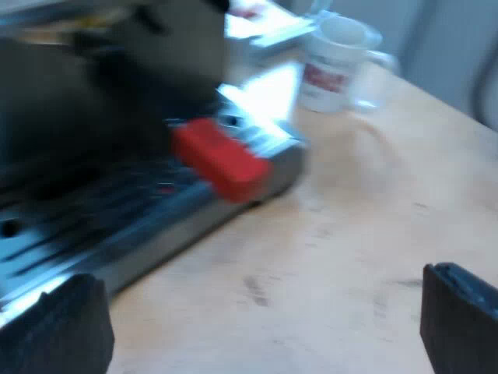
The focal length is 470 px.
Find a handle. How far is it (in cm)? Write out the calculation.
Location: (220, 160)
Edge pixels: (177, 127), (262, 192)
Apparent span = √((262 - 177)² + (192 - 127)²) = 107 px
True span ≈ 5.2 cm
Depth = focal length · true span / apparent span = 470 · 5.2 / 107 = 22.8 cm
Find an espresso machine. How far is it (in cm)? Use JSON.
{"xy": [156, 226], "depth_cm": 36.6}
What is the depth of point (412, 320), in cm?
40.4
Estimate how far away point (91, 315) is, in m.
0.109
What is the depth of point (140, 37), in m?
0.385
